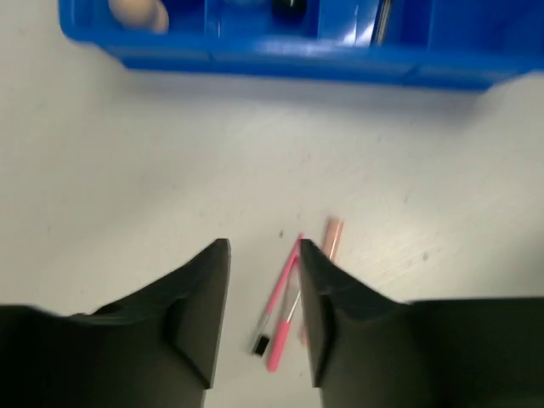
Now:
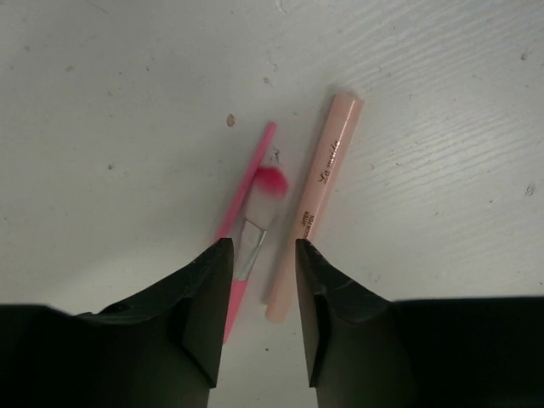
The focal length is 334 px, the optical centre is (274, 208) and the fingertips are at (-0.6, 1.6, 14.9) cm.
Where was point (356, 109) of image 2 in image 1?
[340, 226]
